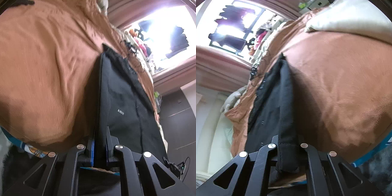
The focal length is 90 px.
How far away from the viewer does the spot at 243,73 sit? 1552 millimeters.
Check which of the brown bed cover @ 338,83 and the spot at 209,111 is farther from the camera. The spot at 209,111.
Is distance camera to the spot at 214,58 smaller than 600 millimeters? (yes/no) No.
